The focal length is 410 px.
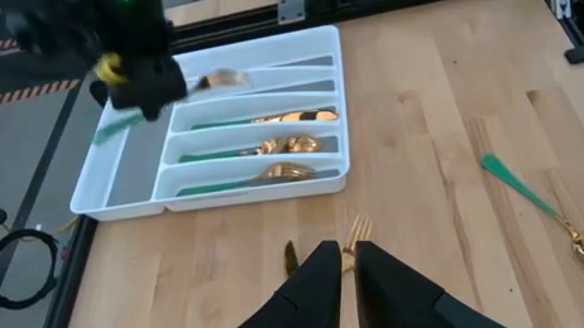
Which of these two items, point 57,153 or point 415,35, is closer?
point 415,35

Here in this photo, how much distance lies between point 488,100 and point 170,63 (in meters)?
0.44

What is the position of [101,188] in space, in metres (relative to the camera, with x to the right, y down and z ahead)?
(-0.279, 0.037, 0.614)

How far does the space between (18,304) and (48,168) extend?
0.78 m

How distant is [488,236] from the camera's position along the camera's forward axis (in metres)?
0.45

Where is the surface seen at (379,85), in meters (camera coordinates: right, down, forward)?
(0.135, -0.120, 0.630)

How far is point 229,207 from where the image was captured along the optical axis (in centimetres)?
55.9

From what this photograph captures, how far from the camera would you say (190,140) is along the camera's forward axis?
24.11 inches

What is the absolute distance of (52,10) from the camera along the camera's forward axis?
11.15 inches

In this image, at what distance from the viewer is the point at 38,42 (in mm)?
304

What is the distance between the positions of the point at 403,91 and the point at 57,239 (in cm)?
167.3

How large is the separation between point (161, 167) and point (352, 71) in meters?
0.33

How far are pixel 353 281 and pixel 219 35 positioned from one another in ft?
1.81

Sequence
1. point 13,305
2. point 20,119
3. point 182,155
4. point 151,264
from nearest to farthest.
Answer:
point 151,264 < point 182,155 < point 13,305 < point 20,119

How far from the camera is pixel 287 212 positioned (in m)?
0.53

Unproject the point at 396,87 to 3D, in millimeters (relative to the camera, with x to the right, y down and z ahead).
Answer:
(157, -114, 618)

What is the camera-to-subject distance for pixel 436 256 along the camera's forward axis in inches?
17.58

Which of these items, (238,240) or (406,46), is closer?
(238,240)

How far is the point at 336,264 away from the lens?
9.0 cm

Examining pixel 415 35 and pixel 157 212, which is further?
pixel 415 35

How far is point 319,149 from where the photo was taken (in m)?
0.58

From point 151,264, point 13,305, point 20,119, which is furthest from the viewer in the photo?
point 20,119

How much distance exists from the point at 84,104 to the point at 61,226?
784 millimetres
